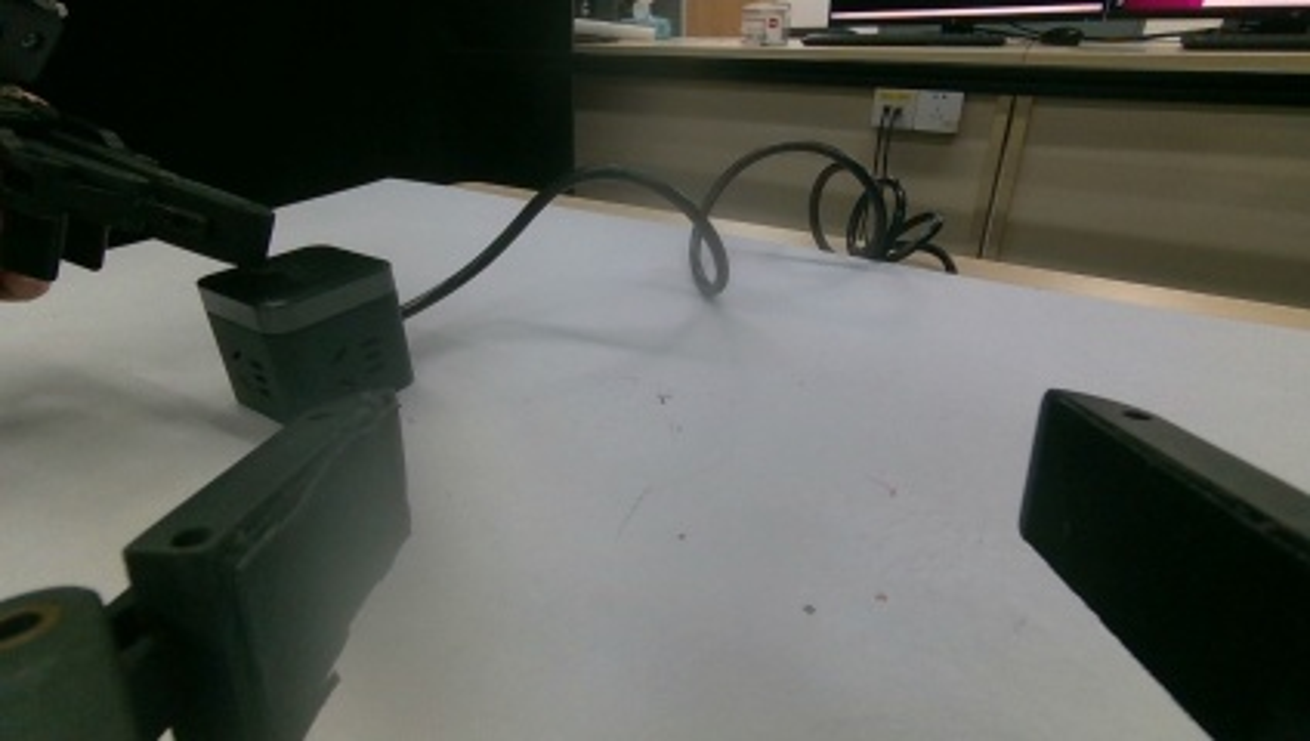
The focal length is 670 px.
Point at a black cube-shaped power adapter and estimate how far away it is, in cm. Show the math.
Position in the image: (307, 325)
Edges: (224, 354), (397, 306)
Apparent size = √((397 − 224)² + (354 − 306)²) = 180 px
True size ≈ 7.0 cm
Distance from the camera = focal length × true size ÷ apparent size = 670 × 7.0 ÷ 180 = 26.1 cm
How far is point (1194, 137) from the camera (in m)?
1.178
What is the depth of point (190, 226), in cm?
25.0
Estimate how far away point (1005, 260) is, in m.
1.426
